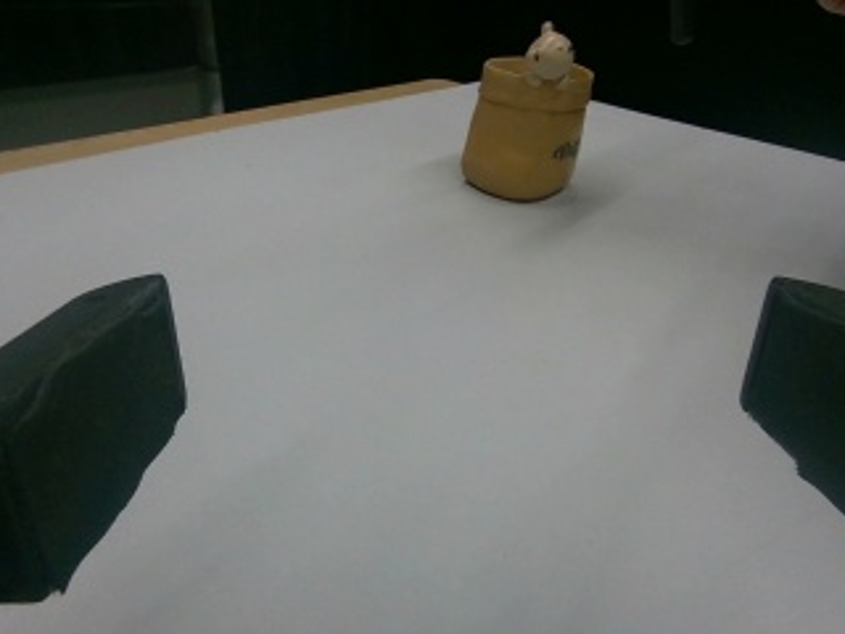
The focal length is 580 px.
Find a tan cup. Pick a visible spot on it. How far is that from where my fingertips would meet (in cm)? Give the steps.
Where the fingertips would meet: at (473, 327), depth ≈ 11.2 cm
Tan cup: at (524, 128), depth ≈ 36.3 cm
Forward = object depth − fingertip depth = 36.3 − 11.2 = 25.1 cm
Right of the fingertips ≈ 5.4 cm
Down from the fingertips ≈ -12.2 cm
Distance = √(forward² + right² + down²) = √(25.1² + 5.4² + (-12.2)²) = 28.4 cm
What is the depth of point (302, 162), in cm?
41.8
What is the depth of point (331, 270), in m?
0.295
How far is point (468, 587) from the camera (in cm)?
16.0
